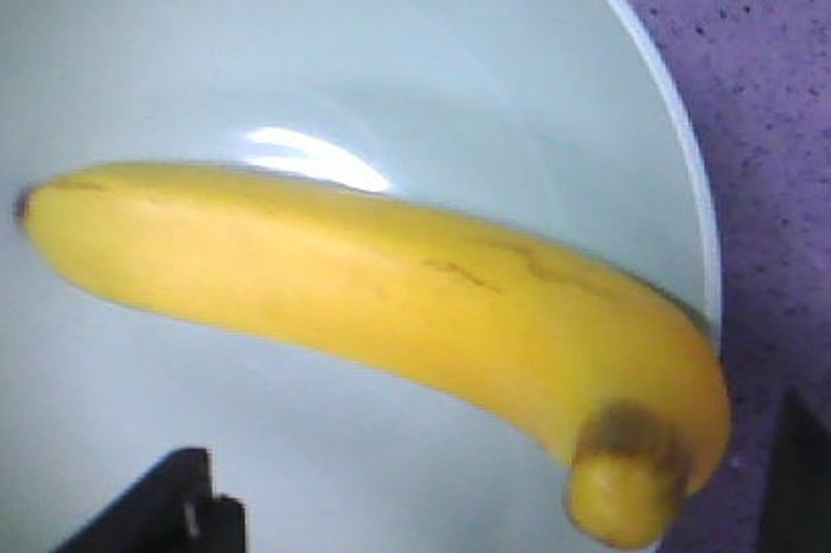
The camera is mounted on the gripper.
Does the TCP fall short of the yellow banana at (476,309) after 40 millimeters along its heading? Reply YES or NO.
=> YES
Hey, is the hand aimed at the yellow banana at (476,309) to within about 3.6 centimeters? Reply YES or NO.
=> YES
